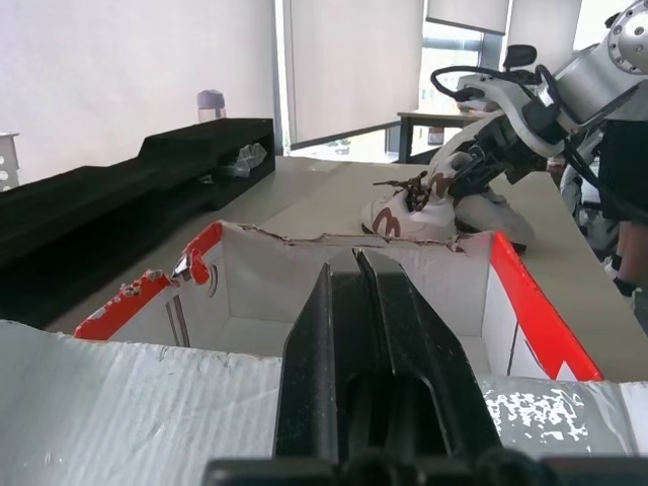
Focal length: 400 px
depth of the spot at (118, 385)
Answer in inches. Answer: ~3.8 in
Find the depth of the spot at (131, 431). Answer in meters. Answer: ~0.089 m
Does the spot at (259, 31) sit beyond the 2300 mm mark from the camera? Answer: nope
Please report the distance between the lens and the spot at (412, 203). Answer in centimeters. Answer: ~39.4 cm
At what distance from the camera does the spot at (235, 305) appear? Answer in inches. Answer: ~11.5 in
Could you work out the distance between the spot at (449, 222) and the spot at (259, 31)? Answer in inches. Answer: ~34.7 in
